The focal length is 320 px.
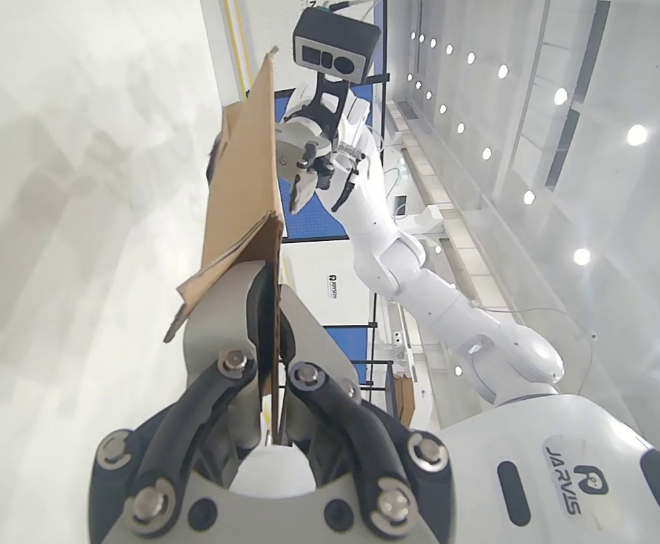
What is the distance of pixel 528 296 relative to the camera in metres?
4.96

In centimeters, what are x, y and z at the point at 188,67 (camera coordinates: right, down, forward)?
(-19.2, -28.4, 42.0)

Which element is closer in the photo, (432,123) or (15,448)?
(15,448)

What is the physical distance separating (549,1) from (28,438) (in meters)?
6.10

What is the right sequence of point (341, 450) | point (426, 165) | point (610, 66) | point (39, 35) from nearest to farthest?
point (341, 450)
point (39, 35)
point (610, 66)
point (426, 165)

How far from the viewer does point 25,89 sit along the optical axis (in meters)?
0.17

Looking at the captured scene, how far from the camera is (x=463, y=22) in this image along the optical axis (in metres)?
5.71

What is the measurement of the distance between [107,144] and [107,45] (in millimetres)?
89

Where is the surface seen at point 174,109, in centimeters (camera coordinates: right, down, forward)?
(-19.4, -20.5, 38.0)

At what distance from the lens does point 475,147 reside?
5846 millimetres

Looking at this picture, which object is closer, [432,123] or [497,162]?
[497,162]

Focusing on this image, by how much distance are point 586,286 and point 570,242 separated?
1.921ft

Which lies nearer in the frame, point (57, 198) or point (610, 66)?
point (57, 198)

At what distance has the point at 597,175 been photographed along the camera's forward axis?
13.235ft

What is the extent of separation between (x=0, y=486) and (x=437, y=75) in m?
7.83

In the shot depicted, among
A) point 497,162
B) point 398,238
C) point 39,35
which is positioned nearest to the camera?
point 39,35

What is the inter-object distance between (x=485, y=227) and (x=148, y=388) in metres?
6.10

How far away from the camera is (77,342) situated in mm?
214

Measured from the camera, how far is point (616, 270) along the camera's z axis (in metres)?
3.84

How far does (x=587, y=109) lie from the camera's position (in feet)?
13.36

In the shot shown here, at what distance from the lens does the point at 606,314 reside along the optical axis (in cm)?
395.2

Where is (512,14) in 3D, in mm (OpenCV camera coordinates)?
(2546, -3600, 4801)

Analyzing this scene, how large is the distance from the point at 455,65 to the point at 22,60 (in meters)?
7.27
